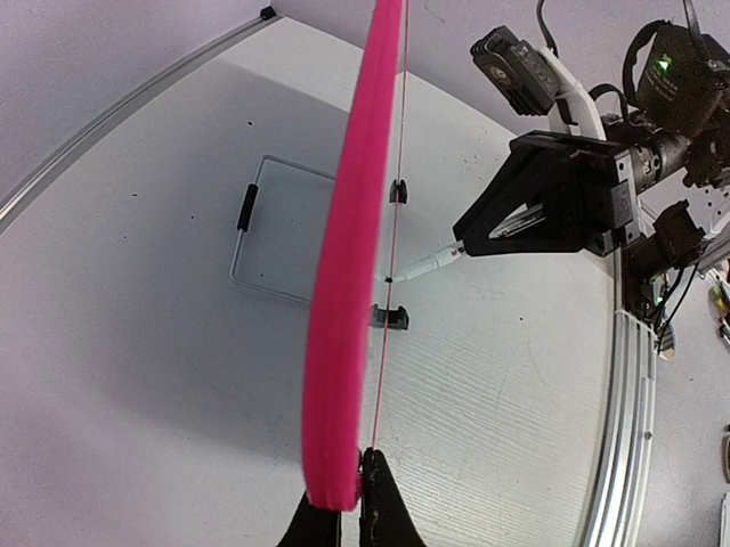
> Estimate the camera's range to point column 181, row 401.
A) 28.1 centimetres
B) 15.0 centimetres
A)
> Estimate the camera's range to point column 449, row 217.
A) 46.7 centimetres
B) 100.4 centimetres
A)
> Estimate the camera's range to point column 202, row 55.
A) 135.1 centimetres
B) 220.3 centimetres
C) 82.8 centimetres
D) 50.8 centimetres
D)
